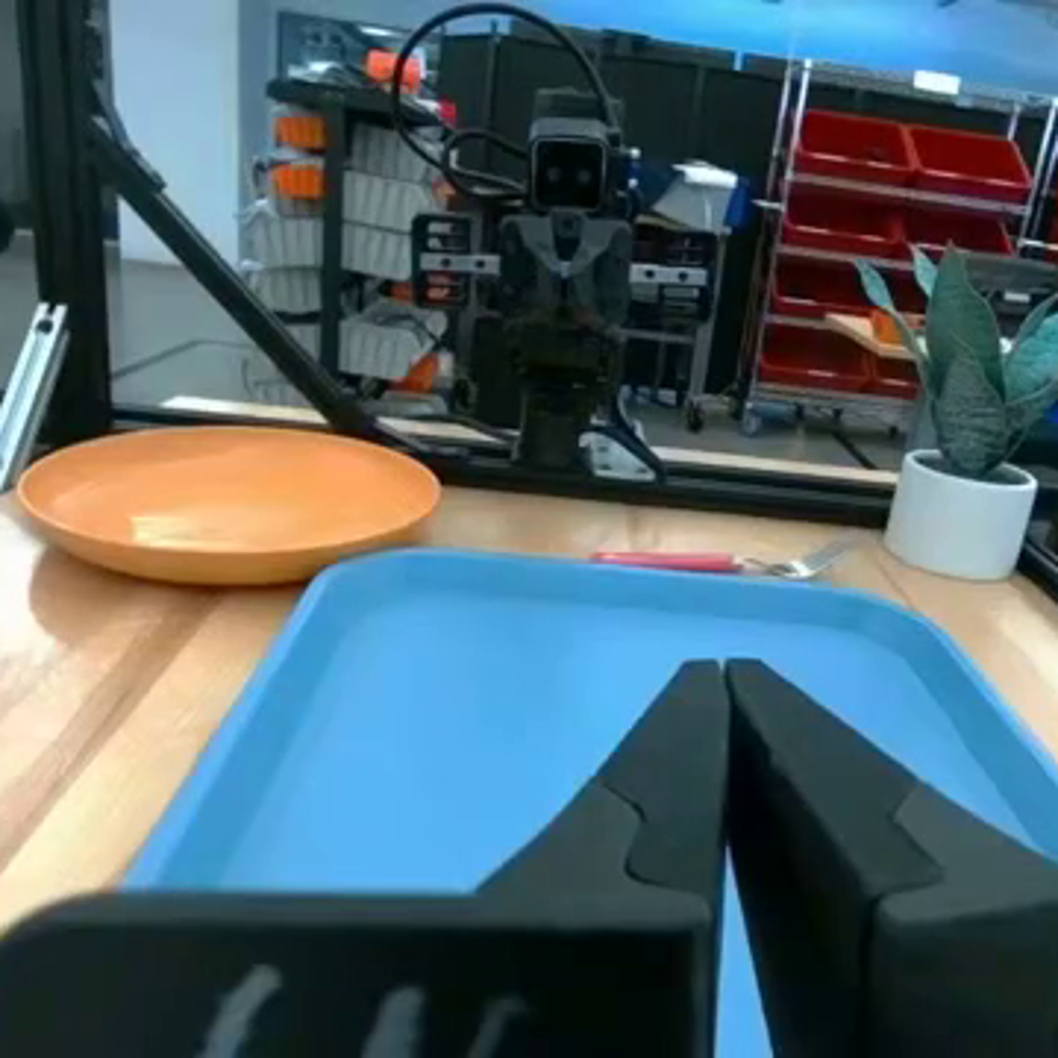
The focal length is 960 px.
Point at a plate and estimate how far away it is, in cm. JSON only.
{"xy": [198, 504], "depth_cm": 61.6}
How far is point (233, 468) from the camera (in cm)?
65.0
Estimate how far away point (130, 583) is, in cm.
50.1
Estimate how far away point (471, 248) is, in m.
0.57
